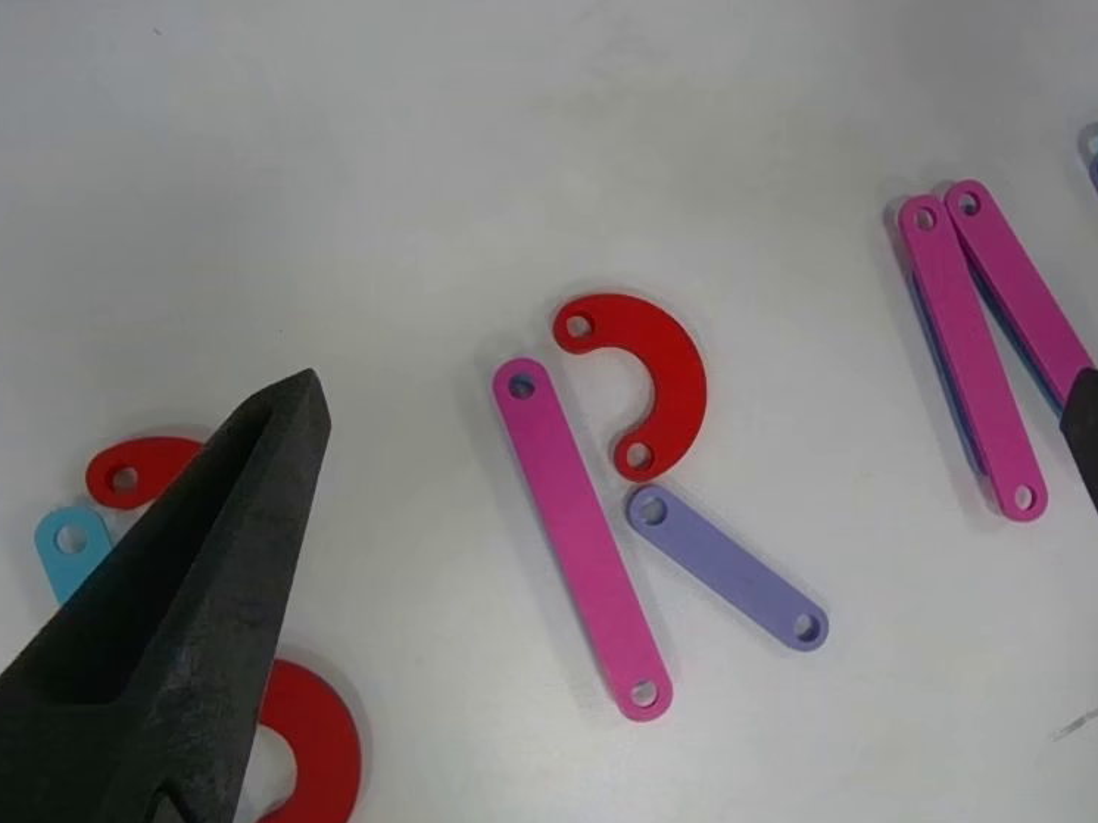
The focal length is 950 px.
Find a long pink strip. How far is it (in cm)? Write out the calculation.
Location: (942, 276)
Edge pixels: (914, 197), (1027, 520)
Apparent span = √((1027 - 914)² + (520 - 197)²) = 342 px
Actual span ≈ 12.9 cm
Depth = focal length × actual span / apparent span = 950 × 12.9 / 342 = 35.8 cm
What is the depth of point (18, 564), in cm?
30.0
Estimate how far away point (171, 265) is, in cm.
31.6
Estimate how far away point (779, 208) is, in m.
0.359
